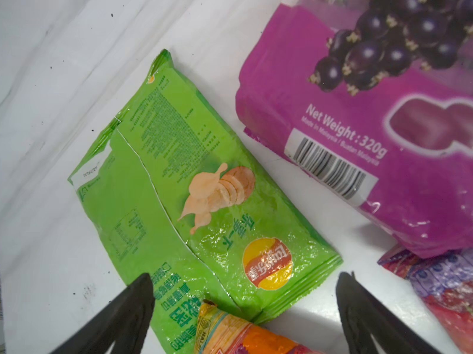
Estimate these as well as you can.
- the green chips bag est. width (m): 0.226
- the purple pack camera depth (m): 0.084
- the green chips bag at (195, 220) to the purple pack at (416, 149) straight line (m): 0.142
